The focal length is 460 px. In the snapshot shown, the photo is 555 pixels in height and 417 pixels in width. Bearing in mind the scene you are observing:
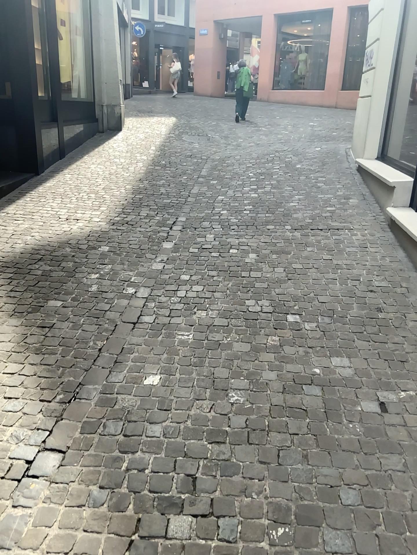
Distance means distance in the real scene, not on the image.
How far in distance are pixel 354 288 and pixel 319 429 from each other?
5.48 feet

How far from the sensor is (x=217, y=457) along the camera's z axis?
204 centimetres

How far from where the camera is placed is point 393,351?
287 centimetres

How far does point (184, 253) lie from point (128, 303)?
1041 millimetres

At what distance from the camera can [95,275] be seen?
3840 mm

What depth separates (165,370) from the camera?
2.67 metres

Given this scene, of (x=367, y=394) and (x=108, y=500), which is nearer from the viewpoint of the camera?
(x=108, y=500)

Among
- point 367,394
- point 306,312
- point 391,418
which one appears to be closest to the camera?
point 391,418

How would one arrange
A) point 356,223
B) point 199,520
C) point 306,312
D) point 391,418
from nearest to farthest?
point 199,520, point 391,418, point 306,312, point 356,223

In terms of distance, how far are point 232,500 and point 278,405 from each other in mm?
656

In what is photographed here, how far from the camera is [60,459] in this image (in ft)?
6.59

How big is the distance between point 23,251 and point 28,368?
188 centimetres

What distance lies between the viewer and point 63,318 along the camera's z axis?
3.18 m

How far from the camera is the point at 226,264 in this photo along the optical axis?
410cm

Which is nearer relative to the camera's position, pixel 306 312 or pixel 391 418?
pixel 391 418

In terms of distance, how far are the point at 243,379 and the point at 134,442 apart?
2.41 ft

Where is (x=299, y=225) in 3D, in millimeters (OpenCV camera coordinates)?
(987, -493, 4957)

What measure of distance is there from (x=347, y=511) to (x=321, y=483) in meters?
0.15

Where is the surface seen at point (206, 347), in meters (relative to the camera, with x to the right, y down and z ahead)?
(-0.01, 0.48, 2.92)

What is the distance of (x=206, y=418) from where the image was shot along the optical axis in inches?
89.8

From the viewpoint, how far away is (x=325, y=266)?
4.01 metres

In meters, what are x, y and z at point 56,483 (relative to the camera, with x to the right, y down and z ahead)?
(-0.62, 0.87, 1.89)
